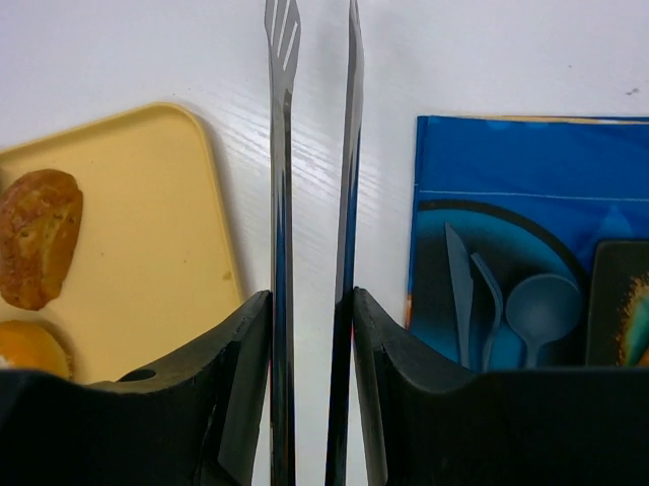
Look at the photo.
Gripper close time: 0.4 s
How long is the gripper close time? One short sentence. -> The gripper close time is 0.4 s.
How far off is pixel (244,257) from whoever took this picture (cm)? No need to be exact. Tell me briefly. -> The range from the camera to pixel (244,257) is 27 centimeters.
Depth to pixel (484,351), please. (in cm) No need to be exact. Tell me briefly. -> Looking through the camera, pixel (484,351) is about 24 centimeters away.
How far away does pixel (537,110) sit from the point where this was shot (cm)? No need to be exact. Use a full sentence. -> From where the picture was taken, pixel (537,110) is about 23 centimeters away.
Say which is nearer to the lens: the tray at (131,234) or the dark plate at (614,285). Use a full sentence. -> Weighing the tray at (131,234) against the dark plate at (614,285) for camera distance, the nearer is the dark plate.
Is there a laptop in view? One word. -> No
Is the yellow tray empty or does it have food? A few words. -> It has food on it
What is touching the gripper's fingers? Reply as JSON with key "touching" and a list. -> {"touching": ["fork", "knife"]}
